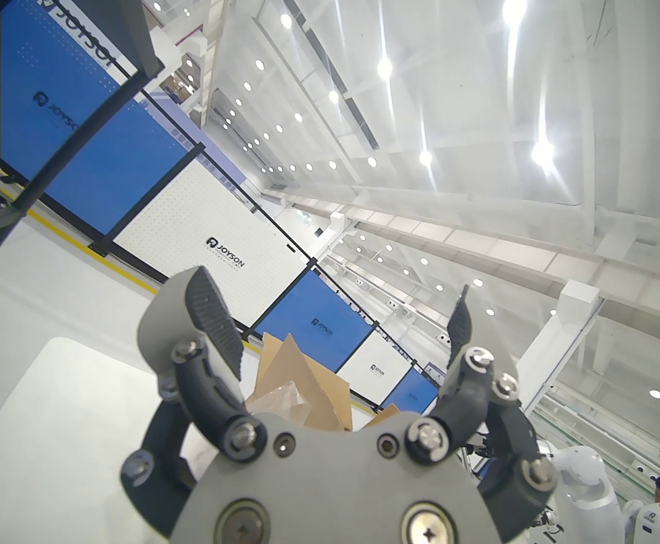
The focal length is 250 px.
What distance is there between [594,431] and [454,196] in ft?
30.36

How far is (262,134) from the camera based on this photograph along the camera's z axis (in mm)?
13150

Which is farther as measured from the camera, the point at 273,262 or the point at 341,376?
the point at 341,376

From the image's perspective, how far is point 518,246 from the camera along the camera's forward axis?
7887 millimetres

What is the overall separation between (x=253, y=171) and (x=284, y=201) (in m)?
2.59

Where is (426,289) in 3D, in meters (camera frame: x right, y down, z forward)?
(4.283, 0.834, 11.813)

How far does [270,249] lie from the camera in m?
2.50

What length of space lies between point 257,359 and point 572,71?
7755mm

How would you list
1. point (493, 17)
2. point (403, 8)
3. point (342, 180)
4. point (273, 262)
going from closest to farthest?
point (273, 262) → point (493, 17) → point (403, 8) → point (342, 180)

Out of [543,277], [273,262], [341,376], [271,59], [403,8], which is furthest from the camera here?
[271,59]

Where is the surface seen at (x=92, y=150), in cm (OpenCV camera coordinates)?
(-177.3, -87.8, 164.9)

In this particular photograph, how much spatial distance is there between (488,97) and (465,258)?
5342mm

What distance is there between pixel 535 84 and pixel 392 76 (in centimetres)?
388.3

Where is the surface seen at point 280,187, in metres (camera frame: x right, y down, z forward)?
(-3.283, -4.871, 14.148)

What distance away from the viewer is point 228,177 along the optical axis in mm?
2151

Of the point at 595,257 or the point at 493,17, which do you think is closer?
the point at 493,17

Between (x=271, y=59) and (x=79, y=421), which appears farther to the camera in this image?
(x=271, y=59)

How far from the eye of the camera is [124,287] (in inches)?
69.50

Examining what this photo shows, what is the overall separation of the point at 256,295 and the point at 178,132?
1.59 m

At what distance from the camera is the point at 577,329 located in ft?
19.83

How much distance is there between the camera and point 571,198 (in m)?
6.38

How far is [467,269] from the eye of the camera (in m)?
9.35

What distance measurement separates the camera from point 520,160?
21.776 feet
